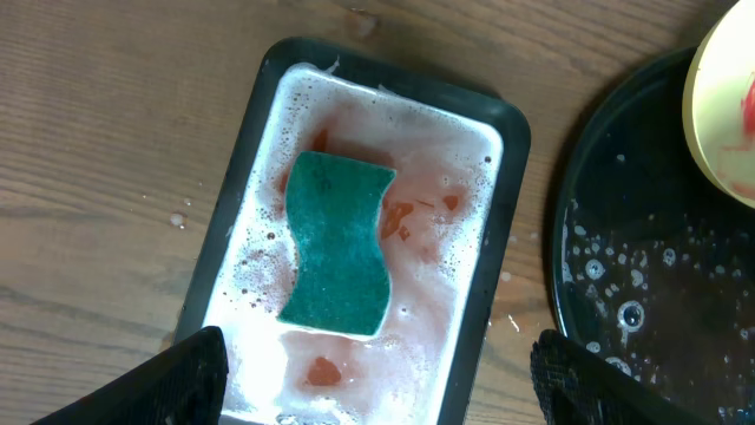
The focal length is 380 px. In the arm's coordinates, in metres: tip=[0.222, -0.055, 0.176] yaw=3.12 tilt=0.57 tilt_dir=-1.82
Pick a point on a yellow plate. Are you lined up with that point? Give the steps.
Yellow plate: at (720, 87)
Where the gripper would land: (343, 286)
Offset right in the image ≈ 0.295 m
Offset up in the image ≈ 0.154 m
Image right, in the arm's axes = (cos(yaw), sin(yaw)) = (cos(3.12), sin(3.12)) = (-1.000, 0.022)
Image up, in the arm's axes = (-sin(yaw), cos(yaw)) = (-0.022, -1.000)
Move = offset right × image right + offset up × image up = 0.295 × (-1.000, 0.022) + 0.154 × (-0.022, -1.000) = (-0.298, -0.148) m
Target = tip + move = (0.222, -0.055) + (-0.298, -0.148) = (-0.076, -0.203) m
Distance to move = √((-0.298)² + (-0.148)²) = 0.333 m
Lined up (within 0.02 m)? 0.333 ≥ 0.02, so no
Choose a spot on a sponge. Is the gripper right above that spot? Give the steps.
Sponge: at (336, 188)
Where the gripper would land: (343, 286)
Offset right in the image ≈ -0.006 m
Offset up in the image ≈ 0.068 m
Image right, in the arm's axes = (cos(yaw), sin(yaw)) = (cos(3.12), sin(3.12)) = (-1.000, 0.022)
Image up, in the arm's axes = (-sin(yaw), cos(yaw)) = (-0.022, -1.000)
Move = offset right × image right + offset up × image up = -0.006 × (-1.000, 0.022) + 0.068 × (-0.022, -1.000) = (0.005, -0.068) m
Target = tip + move = (0.222, -0.055) + (0.005, -0.068) = (0.227, -0.123) m
Distance to move = √(0.005² + (-0.068)²) = 0.068 m
Lined up (within 0.02 m)? 0.068 ≥ 0.02, so no
